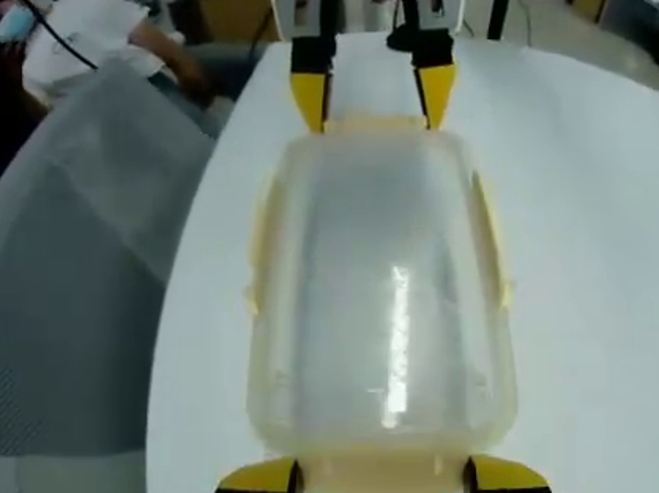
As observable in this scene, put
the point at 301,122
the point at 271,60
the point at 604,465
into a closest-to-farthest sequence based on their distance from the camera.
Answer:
1. the point at 604,465
2. the point at 301,122
3. the point at 271,60

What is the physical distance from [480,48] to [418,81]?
1.312 feet

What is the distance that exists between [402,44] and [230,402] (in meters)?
0.49

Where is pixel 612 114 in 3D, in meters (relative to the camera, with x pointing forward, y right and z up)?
(0.335, 0.399, 0.225)

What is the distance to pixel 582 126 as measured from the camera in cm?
31.6

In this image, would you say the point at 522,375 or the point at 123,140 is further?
the point at 123,140

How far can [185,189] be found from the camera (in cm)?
33.6

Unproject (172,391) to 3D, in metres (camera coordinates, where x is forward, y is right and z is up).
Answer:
(0.219, -0.125, -0.104)

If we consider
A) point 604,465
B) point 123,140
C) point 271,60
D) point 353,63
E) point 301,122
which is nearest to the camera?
point 604,465

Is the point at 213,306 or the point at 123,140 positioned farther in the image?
the point at 123,140

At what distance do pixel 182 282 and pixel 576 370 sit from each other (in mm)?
321

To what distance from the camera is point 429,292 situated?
182 mm

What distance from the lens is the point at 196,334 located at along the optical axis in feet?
0.79

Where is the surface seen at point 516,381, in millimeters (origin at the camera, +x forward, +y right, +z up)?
(184, 124, -88)

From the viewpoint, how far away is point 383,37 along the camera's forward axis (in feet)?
1.54

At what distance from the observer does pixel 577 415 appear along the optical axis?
0.529 feet

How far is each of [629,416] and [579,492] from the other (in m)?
0.07

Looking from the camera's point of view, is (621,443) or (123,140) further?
(123,140)

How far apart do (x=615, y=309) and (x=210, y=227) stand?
0.36 metres

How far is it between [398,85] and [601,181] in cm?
26.1

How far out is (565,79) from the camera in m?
0.38

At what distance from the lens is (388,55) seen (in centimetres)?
42.6

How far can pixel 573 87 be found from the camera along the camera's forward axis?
0.37 metres
